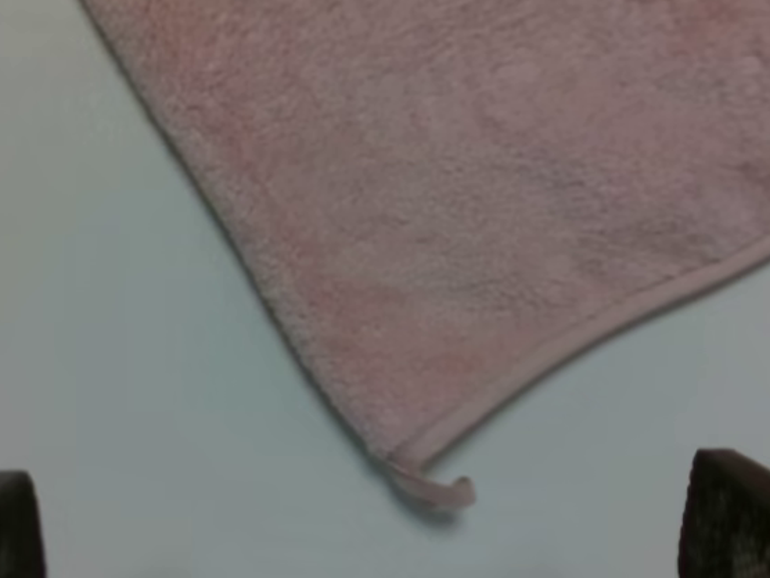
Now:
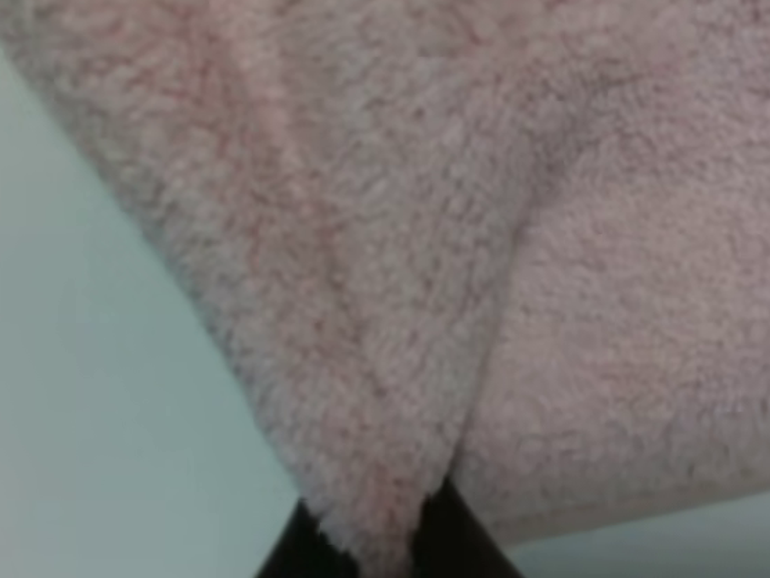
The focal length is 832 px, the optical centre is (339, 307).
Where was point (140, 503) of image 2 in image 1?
[207, 352]
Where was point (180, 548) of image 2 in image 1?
[229, 377]
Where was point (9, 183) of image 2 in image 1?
[137, 175]
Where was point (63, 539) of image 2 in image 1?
[162, 377]
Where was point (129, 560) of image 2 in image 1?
[200, 387]
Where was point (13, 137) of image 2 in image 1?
[140, 151]
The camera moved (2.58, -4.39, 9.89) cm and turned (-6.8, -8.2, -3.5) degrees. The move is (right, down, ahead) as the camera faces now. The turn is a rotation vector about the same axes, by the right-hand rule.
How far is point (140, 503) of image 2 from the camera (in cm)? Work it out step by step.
Same point in image 1: (207, 352)
Lens distortion: small
Corrected for the turn = (207, 352) rotated by (6.8, 8.2, 3.5) degrees = (328, 249)
Shift in y = 249 - 503 = -254 px
Pixels from centre = 249 - 307 = -58 px
Depth = (focal length * move down - pixels from centre * move ahead) / shift = (832 * (-4.39) - (-58) * 9.89) / (-254) = (-3652.48 - (-573.62)) / (-254) = -3078.86 / (-254) = 12.1 cm
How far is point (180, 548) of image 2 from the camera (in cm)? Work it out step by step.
Same point in image 1: (229, 377)
Lens distortion: small
Corrected for the turn = (229, 377) rotated by (6.8, 8.2, 3.5) degrees = (348, 275)
Shift in y = 275 - 548 = -273 px
Pixels from centre = 275 - 307 = -32 px
Depth = (focal length * move down - pixels from centre * move ahead) / shift = (832 * (-4.39) - (-32) * 9.89) / (-273) = (-3652.48 - (-316.48)) / (-273) = -3336 / (-273) = 12.2 cm
